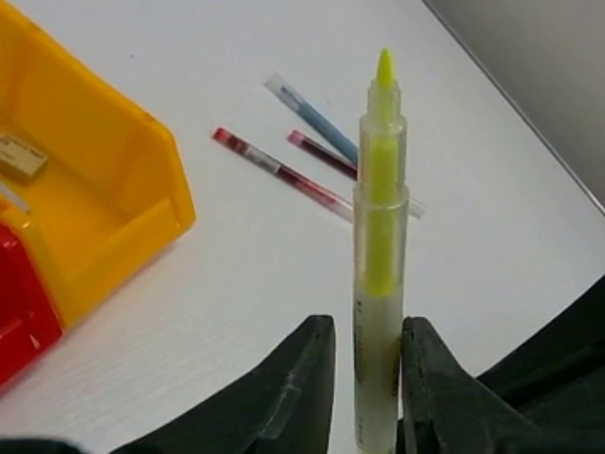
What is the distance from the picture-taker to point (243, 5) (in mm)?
667

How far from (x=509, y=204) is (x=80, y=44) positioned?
42.2 cm

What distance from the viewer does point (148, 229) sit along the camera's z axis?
1.362ft

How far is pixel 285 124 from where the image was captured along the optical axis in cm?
59.1

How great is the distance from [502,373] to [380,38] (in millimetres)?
640

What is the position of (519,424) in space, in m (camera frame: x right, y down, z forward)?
(0.028, 0.026, 0.083)

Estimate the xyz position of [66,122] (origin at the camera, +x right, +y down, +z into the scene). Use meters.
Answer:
(-0.147, -0.065, 0.443)

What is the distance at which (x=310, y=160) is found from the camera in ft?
1.897

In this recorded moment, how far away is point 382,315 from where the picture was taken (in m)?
0.122

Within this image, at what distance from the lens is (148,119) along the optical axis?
0.417 metres

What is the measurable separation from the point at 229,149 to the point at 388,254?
0.439 meters

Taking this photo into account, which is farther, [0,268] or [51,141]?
[51,141]

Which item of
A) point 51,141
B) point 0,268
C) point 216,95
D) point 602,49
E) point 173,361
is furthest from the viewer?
point 602,49

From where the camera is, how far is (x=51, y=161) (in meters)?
0.459

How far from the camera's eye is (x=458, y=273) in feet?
1.881

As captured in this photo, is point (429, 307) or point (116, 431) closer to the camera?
point (116, 431)

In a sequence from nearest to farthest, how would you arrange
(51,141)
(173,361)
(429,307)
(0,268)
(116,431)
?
1. (0,268)
2. (116,431)
3. (173,361)
4. (51,141)
5. (429,307)

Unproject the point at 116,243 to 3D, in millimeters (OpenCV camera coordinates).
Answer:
(-105, 10, 394)

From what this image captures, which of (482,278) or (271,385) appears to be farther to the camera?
(482,278)

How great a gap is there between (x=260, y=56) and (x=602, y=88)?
1.505 ft

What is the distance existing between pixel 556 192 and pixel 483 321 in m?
0.251

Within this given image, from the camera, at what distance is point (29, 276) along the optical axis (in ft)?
1.121

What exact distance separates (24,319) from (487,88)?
0.613 metres
